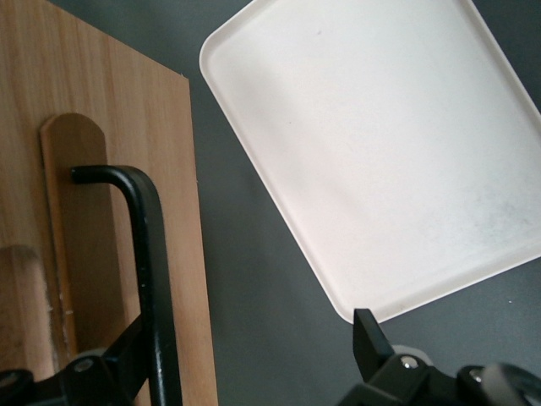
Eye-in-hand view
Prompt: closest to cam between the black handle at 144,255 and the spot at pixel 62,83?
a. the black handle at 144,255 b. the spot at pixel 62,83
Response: a.

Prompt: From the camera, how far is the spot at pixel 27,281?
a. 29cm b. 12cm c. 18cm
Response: b.

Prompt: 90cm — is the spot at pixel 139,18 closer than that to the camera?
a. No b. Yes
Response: b.

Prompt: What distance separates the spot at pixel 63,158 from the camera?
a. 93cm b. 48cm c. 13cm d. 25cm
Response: c.

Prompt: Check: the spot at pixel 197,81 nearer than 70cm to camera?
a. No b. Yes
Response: b.

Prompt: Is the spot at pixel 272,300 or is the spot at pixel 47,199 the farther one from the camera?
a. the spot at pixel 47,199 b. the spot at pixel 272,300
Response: b.

